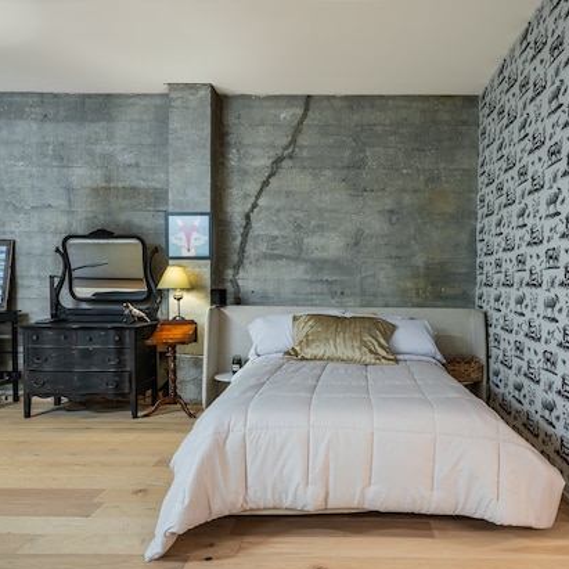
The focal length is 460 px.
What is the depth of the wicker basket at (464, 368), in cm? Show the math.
Edges: (444, 366), (483, 366)
Physical size ≈ 32.6 cm
Size in the image = 483 − 444 = 39 px
Distance from the camera = focal length × physical size / size in the image = 460 × 32.6 / 39 = 384.5 cm
